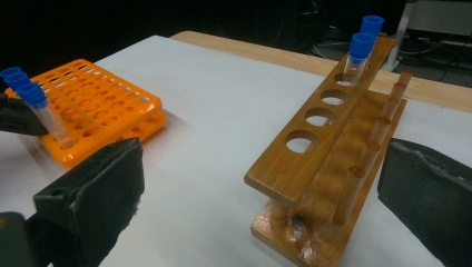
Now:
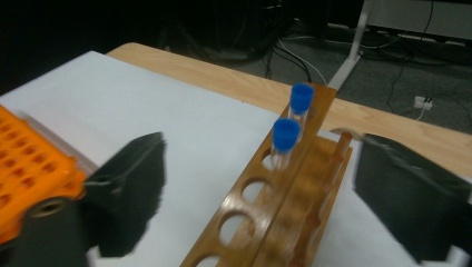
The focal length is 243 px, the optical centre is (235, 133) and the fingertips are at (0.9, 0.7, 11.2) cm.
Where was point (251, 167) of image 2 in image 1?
[325, 83]
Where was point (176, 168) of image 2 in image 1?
[240, 114]
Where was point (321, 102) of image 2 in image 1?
[381, 47]
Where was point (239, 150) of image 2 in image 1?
[296, 104]
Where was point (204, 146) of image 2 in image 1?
[263, 100]
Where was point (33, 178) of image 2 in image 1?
[131, 107]
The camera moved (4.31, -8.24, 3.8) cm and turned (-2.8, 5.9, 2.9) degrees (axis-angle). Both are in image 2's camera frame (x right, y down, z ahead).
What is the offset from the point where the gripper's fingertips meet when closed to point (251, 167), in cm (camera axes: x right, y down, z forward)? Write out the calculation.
In image 1: (325, 83)
Lens distortion: small
Corrected for the turn = (325, 83) rotated by (2.8, -5.9, -2.9) degrees = (296, 68)
Disparity in y = 68 - 167 = -99 px
Pixels from centre = 68 - 133 = -65 px
Depth = (focal length × move down - pixels from centre × move ahead) / disparity = (243 × (-8.24) - (-65) × 3.8) / (-99) = (-2002.32 - (-247)) / (-99) = -1755.32 / (-99) = 17.7 cm
Right of the camera = (x - centre x) × depth / focal length = (251 - 235) × 17.7 / 243 = 1.2 cm
Down from the camera = (y - centre y) × depth / focal length = (167 - 133) × 17.7 / 243 = 2.5 cm
Offset = (right, down, depth) - fingertips = (1.2, 2.5, 17.7) - (0.9, 0.7, 11.2) = (0.3, 1.8, 6.5) cm
Is that point where the fingertips would close? no
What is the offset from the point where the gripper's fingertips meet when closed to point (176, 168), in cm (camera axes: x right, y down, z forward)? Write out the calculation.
In image 1: (240, 114)
Lens distortion: small
Corrected for the turn = (240, 114) rotated by (2.8, -5.9, -2.9) degrees = (214, 102)
Disparity in y = 102 - 168 = -66 px
Pixels from centre = 102 - 133 = -31 px
Depth = (focal length × move down - pixels from centre × move ahead) / disparity = (243 × (-8.24) - (-31) × 3.8) / (-66) = (-2002.32 - (-117.8)) / (-66) = -1884.52 / (-66) = 28.6 cm
Right of the camera = (x - centre x) × depth / focal length = (176 - 235) × 28.6 / 243 = -6.9 cm
Down from the camera = (y - centre y) × depth / focal length = (168 - 133) × 28.6 / 243 = 4.1 cm
Offset = (right, down, depth) - fingertips = (-6.9, 4.1, 28.6) - (0.9, 0.7, 11.2) = (-7.8, 3.4, 17.4) cm
Is that point where the fingertips would close? no
